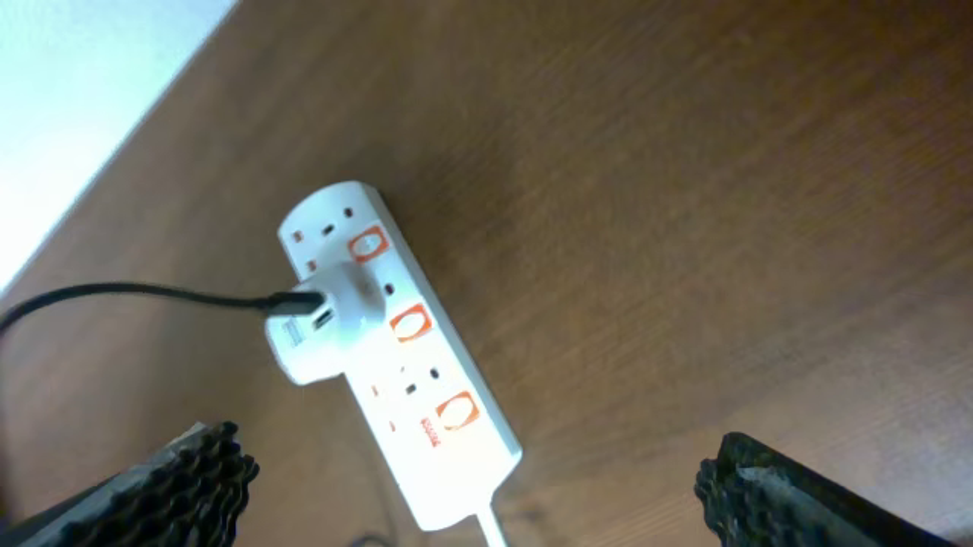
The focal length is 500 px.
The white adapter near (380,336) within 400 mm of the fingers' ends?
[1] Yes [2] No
1
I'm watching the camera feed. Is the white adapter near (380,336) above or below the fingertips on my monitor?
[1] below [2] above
2
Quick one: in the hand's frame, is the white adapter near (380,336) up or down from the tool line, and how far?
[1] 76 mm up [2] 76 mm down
2
